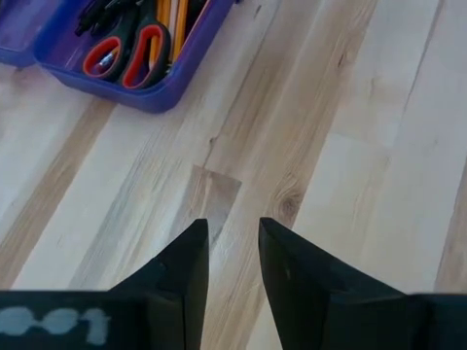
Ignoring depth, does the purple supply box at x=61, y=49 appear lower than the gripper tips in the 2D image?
No.
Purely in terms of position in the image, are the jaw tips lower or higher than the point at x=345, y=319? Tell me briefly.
In the image, the jaw tips appear higher than the point at x=345, y=319.
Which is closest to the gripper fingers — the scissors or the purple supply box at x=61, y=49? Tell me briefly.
Closest is the scissors.
